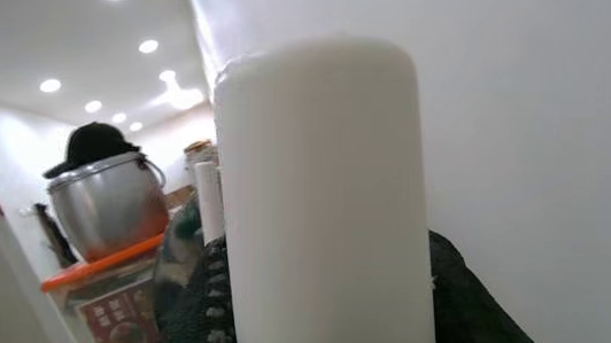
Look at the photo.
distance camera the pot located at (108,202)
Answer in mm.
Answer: 1140 millimeters
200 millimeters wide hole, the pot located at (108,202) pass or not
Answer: no
